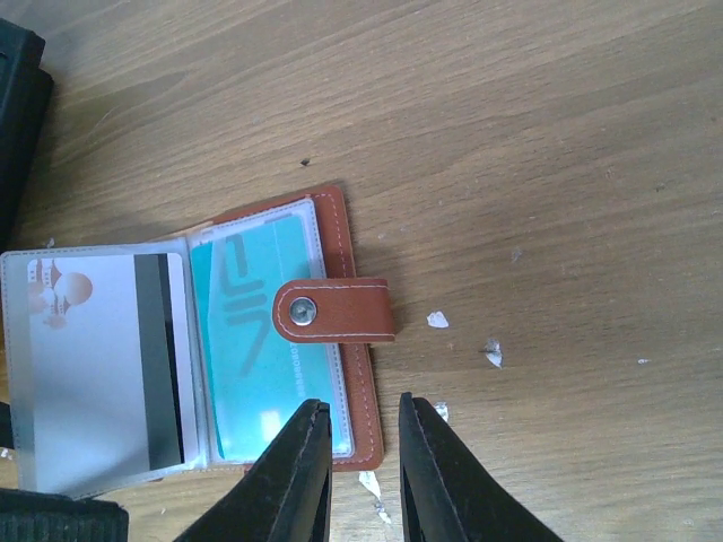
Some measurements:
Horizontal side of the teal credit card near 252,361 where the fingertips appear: right
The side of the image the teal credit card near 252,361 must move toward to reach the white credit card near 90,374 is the left.
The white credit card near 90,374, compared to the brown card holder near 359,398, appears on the left side in the image.
